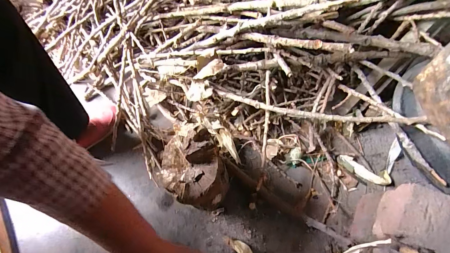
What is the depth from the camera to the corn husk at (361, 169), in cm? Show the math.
Edge pixels: (338, 164), (400, 145)
True size parallel to the image plane ≈ 16.9 cm
Size in the image = √((400 - 338)² + (164 - 145)²) = 65 px
Focal length ≈ 250 px
Depth = focal length × true size / size in the image = 250 × 16.9 / 65 = 65.0 cm
